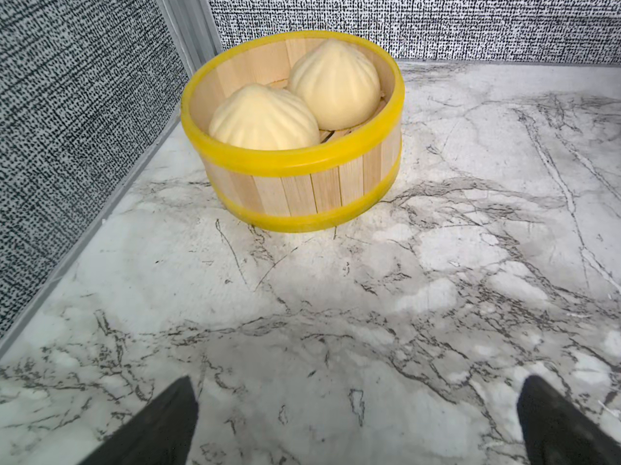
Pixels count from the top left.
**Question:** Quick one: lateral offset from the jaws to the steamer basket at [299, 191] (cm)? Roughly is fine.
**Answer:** From here, 3 centimeters to the left.

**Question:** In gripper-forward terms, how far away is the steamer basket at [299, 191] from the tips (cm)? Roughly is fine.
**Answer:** About 12 centimeters along the axis.

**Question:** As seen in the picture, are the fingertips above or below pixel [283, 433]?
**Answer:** The fingertips appear above pixel [283, 433] in the picture.

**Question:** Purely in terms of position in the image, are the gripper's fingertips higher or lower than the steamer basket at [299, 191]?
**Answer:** In the image, the gripper's fingertips appear lower than the steamer basket at [299, 191].

